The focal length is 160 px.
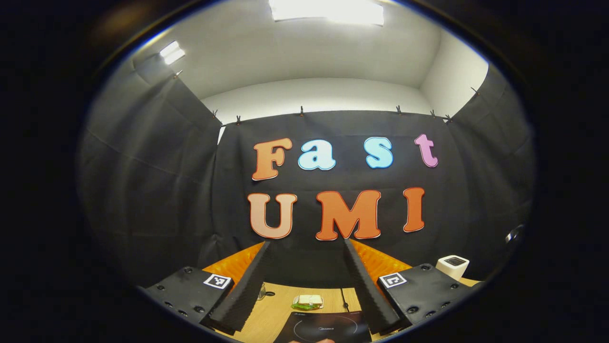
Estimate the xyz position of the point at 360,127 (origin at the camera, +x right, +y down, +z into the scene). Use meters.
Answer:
(0.392, -0.360, 0.962)

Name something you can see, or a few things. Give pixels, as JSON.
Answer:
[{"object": "panel light", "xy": [326, 10]}]

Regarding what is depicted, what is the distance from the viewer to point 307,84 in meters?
1.982

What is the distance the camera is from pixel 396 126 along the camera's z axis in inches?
36.31

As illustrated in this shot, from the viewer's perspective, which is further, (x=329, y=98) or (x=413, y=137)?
(x=329, y=98)

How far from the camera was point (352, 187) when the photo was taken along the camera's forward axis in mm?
802

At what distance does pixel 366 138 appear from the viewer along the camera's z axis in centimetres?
91.5

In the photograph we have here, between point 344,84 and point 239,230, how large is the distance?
250.5 cm

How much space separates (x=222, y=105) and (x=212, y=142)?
1.582m

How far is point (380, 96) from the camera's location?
181.9 centimetres

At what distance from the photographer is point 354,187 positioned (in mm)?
801

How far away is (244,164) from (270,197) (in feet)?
1.136

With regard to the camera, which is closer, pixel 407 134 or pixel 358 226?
pixel 358 226

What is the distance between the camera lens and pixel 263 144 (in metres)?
1.043

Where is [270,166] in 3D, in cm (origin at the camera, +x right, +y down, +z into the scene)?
(-22.4, -4.9, 95.6)

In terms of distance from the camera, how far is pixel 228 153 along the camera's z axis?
102.5 cm

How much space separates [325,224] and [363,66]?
2.588 meters

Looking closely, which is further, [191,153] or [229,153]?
[229,153]
